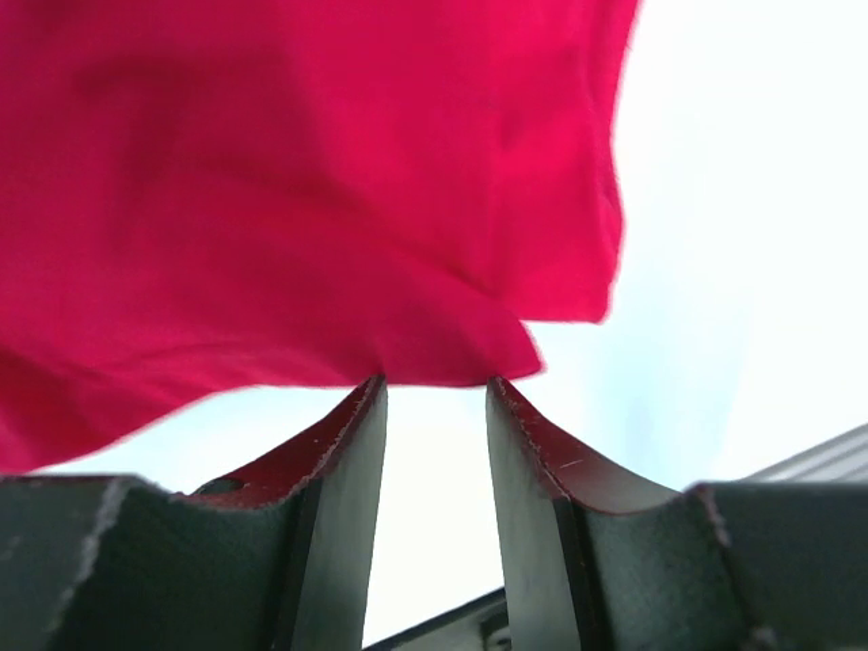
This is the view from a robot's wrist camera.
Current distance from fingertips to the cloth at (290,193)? about 6.6 centimetres
